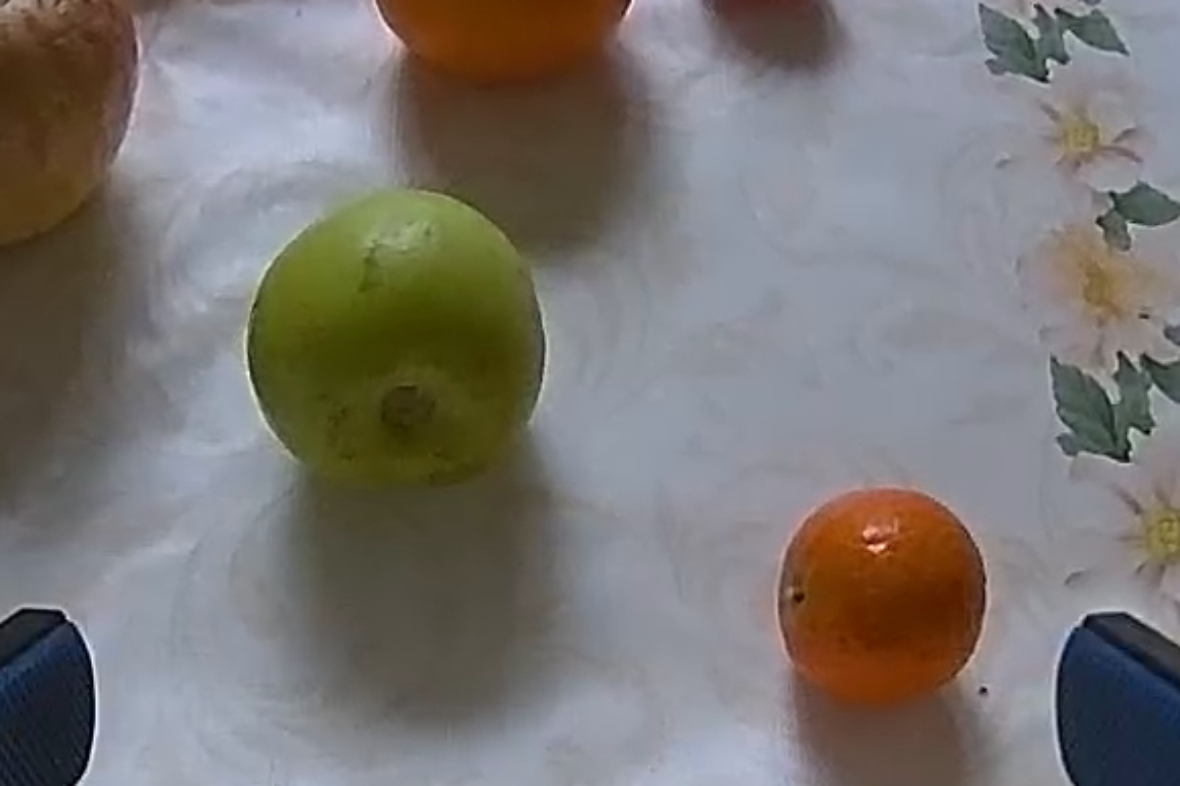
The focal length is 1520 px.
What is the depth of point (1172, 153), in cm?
32.5
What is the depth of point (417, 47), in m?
0.319
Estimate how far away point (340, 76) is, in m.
0.332
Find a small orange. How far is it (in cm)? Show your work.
Position in the image: (874, 573)
Edge pixels: (882, 488), (882, 703)
Apparent size = 703 - 488 = 215 px
Physical size: about 3.6 cm
Distance = focal length * physical size / apparent size = 1520 * 3.6 / 215 = 25.5 cm
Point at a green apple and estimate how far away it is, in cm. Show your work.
Position in the image: (401, 315)
Edge pixels: (248, 337), (543, 337)
Apparent size = 543 - 248 = 295 px
Physical size: about 5.1 cm
Distance = focal length * physical size / apparent size = 1520 * 5.1 / 295 = 26.3 cm
